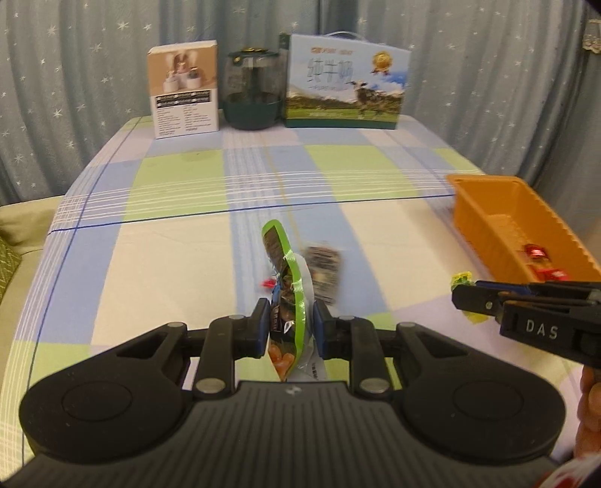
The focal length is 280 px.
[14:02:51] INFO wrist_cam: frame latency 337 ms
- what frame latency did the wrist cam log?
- 337 ms
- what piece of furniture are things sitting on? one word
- table
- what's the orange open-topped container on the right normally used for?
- it's used for holding or storing small items.
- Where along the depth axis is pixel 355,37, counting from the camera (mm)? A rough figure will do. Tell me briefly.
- 503 millimeters, roughly.
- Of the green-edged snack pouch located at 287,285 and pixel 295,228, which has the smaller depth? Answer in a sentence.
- It's the green-edged snack pouch located at 287,285.
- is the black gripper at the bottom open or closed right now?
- closed on something
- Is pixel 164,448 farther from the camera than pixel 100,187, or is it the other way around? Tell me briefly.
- Pixel 100,187, I'd say.
